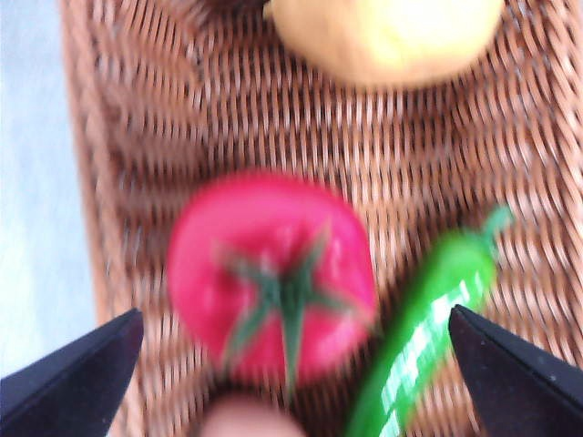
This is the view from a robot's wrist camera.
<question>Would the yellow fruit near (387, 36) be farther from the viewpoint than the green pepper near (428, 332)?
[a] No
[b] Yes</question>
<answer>a</answer>
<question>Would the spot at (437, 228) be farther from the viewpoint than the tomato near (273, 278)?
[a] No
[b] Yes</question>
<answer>b</answer>
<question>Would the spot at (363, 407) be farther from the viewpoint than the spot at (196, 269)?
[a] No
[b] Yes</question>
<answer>b</answer>
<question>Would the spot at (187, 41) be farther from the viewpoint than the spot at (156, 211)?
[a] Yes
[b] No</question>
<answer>a</answer>
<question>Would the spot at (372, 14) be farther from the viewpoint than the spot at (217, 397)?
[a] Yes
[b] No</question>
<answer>b</answer>
